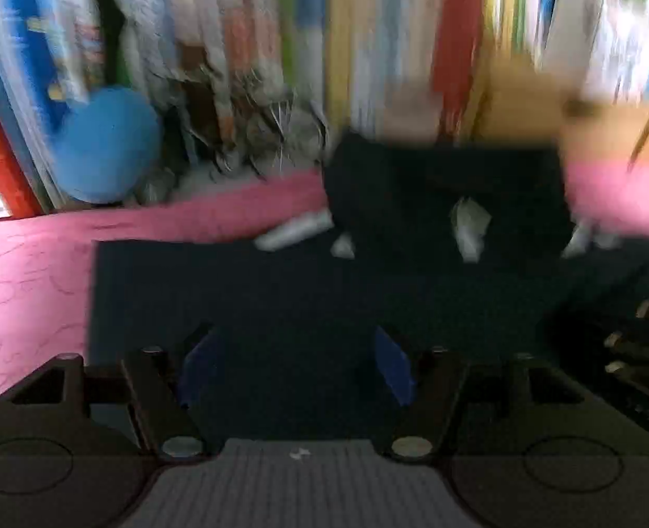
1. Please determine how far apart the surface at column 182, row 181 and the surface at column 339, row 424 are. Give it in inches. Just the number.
7
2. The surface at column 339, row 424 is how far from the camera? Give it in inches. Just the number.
6
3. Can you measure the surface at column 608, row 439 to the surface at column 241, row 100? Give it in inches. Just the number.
10
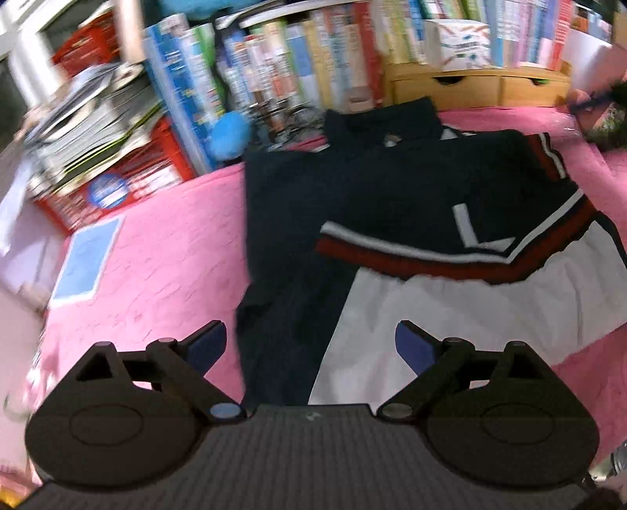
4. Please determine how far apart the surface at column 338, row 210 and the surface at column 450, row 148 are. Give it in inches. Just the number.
7
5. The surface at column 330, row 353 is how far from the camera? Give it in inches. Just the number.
9
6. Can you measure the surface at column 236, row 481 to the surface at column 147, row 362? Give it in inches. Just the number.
2
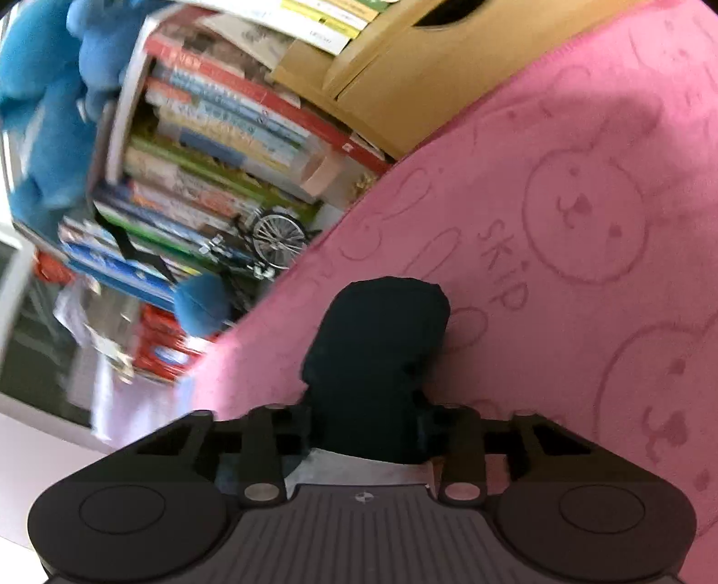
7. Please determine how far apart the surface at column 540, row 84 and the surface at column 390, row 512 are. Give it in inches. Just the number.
9
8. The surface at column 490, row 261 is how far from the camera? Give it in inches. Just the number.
6
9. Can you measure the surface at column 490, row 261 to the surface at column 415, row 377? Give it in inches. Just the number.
3
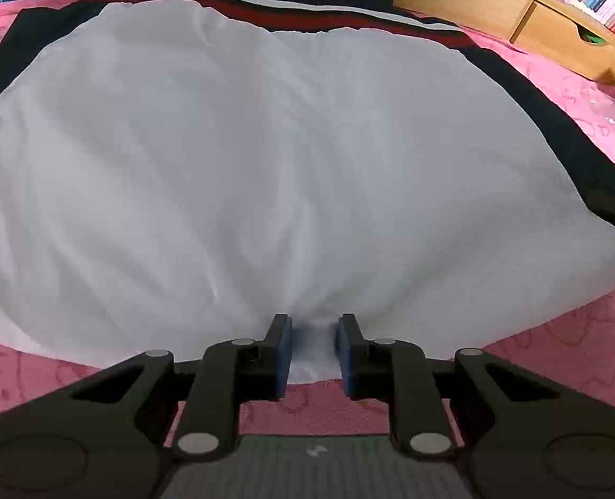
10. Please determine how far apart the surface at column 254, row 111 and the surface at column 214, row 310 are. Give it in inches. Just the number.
4
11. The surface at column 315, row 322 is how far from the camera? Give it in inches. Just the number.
6
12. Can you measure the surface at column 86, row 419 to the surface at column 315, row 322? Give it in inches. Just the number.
4
